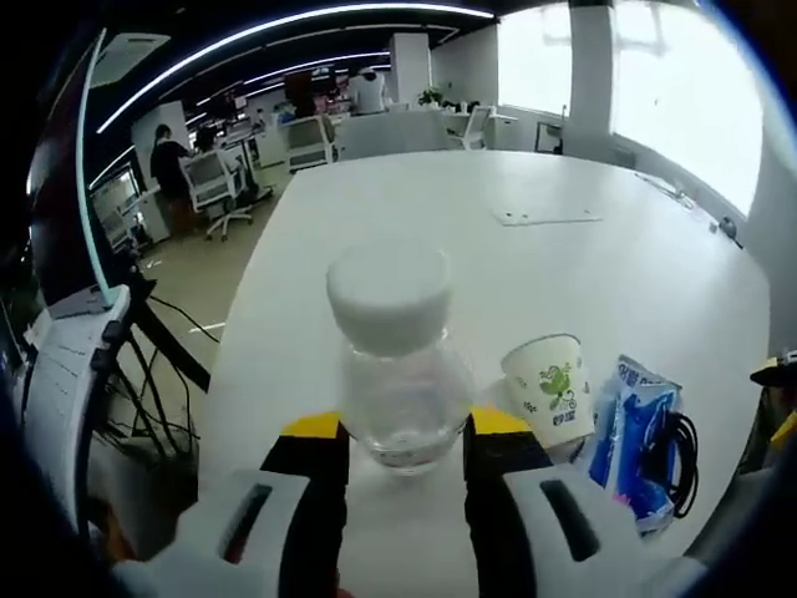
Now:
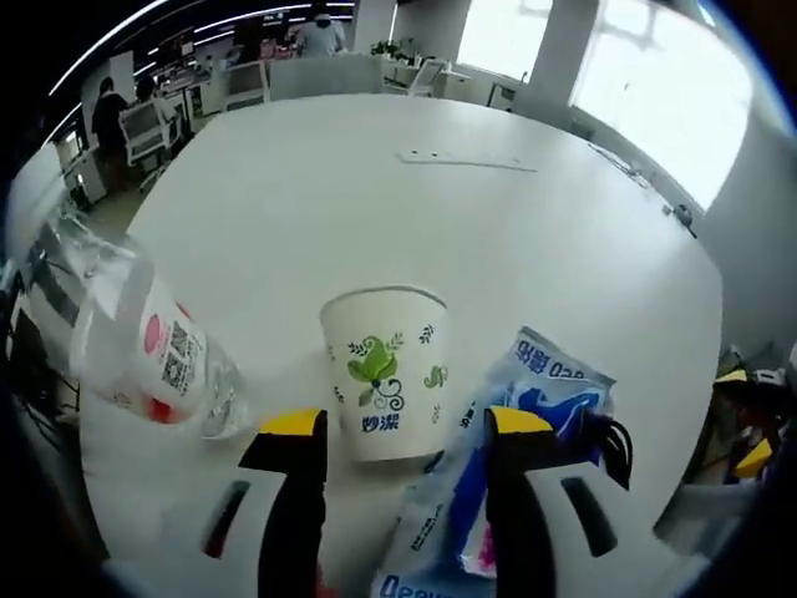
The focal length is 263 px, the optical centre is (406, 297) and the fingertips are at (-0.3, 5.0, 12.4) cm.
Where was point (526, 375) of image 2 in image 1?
[625, 388]
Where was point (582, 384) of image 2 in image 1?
[661, 388]
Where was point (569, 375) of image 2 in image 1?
[652, 384]
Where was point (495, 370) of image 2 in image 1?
[607, 386]
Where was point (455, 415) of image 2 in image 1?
[592, 414]
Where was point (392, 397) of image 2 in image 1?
[569, 401]
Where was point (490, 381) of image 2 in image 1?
[605, 393]
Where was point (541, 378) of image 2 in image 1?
[635, 387]
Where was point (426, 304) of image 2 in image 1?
[573, 343]
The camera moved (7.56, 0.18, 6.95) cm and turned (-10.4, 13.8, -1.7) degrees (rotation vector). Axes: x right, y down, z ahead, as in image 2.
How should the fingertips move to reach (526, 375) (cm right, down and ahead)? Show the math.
Match in image 1: (625, 388)
Lens distortion: too large to triangulate
Estimated depth ≈ 16.3 cm
Right of the camera ≈ 8.3 cm
Down from the camera ≈ 5.4 cm
From the fingertips = (right, down, depth) − fingertips = (8.3, 5.4, 16.3) − (-0.3, 5.0, 12.4) = (8.6, 0.4, 3.9) cm
Is that point where the fingertips would close? no
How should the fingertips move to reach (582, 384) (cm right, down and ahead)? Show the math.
Match in image 1: (661, 388)
Lens distortion: too large to triangulate
Estimated depth ≈ 13.4 cm
Right of the camera ≈ 11.2 cm
Down from the camera ≈ 5.6 cm
From the fingertips = (right, down, depth) − fingertips = (11.2, 5.6, 13.4) − (-0.3, 5.0, 12.4) = (11.5, 0.6, 1.0) cm
Is that point where the fingertips would close? no
